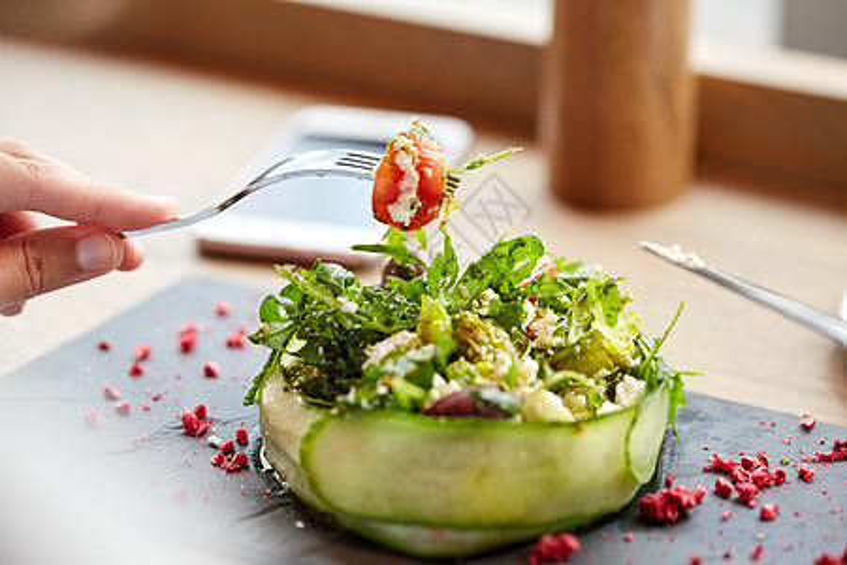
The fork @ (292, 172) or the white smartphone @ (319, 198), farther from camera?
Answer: the white smartphone
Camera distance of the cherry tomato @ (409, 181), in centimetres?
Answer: 57 cm
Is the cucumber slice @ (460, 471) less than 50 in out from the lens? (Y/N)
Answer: Y
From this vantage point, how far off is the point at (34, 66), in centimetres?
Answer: 102 cm
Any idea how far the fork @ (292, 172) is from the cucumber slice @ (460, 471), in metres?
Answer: 0.13 m
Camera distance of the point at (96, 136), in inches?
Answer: 36 in
